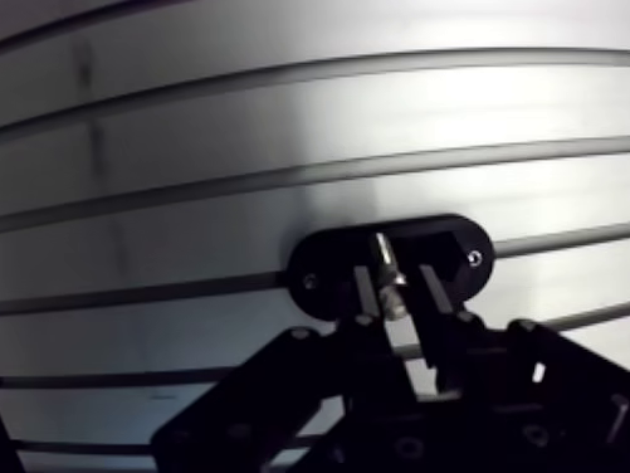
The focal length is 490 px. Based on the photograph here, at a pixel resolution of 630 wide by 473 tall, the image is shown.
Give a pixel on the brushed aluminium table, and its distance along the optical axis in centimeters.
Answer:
(155,176), 23.1 centimeters

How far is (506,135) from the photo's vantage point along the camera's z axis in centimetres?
22.9

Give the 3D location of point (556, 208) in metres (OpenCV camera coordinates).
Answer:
(0.130, -0.015, 0.237)

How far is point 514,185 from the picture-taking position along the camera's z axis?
23.5 cm

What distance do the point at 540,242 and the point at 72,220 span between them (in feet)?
0.835

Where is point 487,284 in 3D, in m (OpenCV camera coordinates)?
(0.092, 0.026, 0.245)

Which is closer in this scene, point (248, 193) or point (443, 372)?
point (443, 372)

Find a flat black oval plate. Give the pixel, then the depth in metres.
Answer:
(464, 245), 0.229 metres

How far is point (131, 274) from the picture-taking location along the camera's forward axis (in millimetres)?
241

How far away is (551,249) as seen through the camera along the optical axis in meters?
0.244

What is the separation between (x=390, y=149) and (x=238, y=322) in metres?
0.117

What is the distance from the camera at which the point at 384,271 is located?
0.186 metres

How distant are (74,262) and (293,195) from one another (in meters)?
0.125

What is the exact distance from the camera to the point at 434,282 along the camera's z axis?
16.4 cm

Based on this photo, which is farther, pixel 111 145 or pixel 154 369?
pixel 154 369

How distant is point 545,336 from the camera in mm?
126

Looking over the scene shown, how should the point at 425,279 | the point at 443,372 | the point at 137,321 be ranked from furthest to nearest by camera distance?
the point at 137,321 → the point at 425,279 → the point at 443,372

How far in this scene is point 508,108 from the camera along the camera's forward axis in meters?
0.226

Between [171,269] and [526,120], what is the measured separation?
199 millimetres
